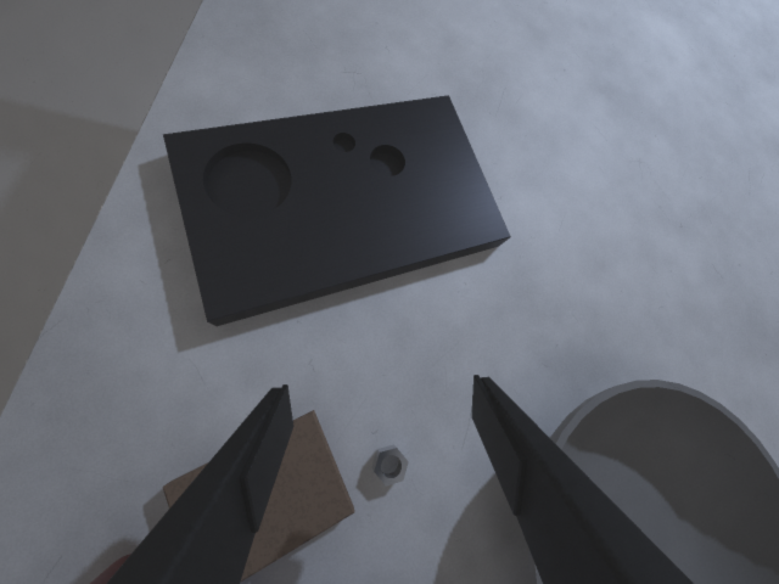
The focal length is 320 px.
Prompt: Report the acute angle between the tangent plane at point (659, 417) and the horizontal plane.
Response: 46 degrees

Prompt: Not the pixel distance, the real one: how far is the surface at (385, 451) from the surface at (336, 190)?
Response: 4.6in

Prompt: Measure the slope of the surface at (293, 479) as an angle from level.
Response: 0 degrees

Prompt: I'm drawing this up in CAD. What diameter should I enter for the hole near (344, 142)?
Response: 0.4in

